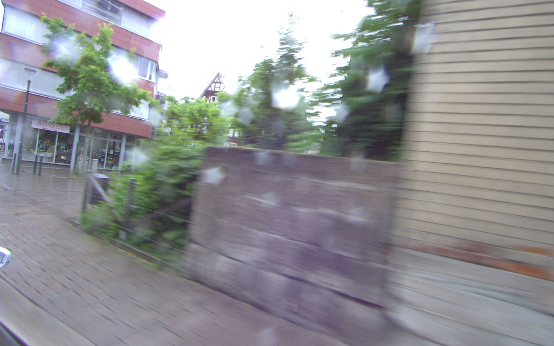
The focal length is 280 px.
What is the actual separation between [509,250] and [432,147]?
88cm

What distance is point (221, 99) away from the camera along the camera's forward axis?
5773 millimetres

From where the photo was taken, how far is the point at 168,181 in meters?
3.93

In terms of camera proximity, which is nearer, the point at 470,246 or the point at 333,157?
the point at 470,246

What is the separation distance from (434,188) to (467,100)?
0.70 metres

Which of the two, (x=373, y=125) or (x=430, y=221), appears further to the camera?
(x=373, y=125)

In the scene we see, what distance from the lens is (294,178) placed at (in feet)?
9.63

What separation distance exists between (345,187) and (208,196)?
1.76m

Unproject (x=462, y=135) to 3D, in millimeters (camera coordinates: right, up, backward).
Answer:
(1425, 336, -2198)

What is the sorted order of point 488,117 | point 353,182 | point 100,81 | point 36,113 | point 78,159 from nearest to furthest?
point 488,117 → point 353,182 → point 100,81 → point 78,159 → point 36,113

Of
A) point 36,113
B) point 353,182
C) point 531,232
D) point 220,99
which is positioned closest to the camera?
point 531,232

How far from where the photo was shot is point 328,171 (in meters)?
2.75

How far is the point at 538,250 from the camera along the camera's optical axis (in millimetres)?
1964

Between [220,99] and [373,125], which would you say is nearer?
[373,125]

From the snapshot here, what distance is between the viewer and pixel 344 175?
8.72 feet

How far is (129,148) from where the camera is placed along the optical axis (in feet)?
74.3

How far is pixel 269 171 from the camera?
3097 mm

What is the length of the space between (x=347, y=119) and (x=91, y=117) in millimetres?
16345

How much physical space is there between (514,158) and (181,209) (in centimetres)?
396

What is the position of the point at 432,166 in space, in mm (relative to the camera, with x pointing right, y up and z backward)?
(1240, 109, -2282)

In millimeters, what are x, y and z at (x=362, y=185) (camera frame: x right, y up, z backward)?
(754, -40, -2552)

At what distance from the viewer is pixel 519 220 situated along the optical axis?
2017 mm

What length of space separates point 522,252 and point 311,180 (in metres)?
1.67
